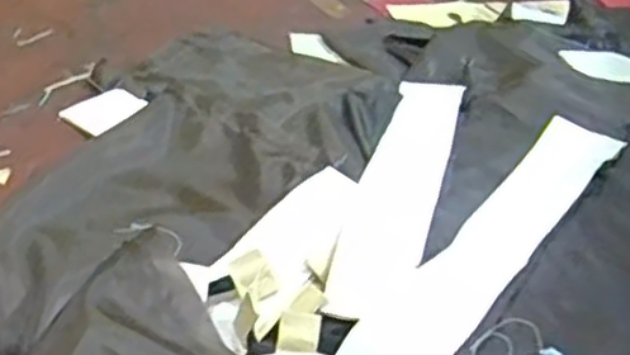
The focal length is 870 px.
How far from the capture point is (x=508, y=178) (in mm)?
877

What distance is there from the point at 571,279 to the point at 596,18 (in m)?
0.62

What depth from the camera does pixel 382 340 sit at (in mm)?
708

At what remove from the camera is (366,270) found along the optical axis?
2.498 feet

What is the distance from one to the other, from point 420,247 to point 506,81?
33.8cm

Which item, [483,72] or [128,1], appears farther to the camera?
[128,1]

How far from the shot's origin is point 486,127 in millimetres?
952

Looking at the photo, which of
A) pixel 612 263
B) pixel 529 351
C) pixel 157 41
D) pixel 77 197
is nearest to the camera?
pixel 529 351

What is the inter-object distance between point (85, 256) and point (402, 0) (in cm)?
74.1

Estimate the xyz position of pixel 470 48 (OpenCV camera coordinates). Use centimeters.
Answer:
(20.2, -16.8, 112.9)

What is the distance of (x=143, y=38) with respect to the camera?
1.20 m

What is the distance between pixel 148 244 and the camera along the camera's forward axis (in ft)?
2.47

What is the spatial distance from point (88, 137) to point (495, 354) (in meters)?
0.53

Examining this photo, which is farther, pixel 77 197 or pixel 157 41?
pixel 157 41

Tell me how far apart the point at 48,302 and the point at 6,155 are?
0.25 meters

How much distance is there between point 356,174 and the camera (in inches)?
34.64

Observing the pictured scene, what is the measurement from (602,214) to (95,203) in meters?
0.48

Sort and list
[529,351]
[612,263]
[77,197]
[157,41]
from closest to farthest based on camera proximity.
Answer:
[529,351] < [612,263] < [77,197] < [157,41]

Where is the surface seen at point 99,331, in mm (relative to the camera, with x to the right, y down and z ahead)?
(-161, 115, 646)

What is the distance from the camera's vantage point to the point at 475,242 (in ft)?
2.64

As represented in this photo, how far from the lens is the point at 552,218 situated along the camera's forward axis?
32.46 inches

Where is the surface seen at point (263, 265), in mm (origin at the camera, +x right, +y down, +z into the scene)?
(-45, 76, 753)

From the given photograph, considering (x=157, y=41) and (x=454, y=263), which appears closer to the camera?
(x=454, y=263)
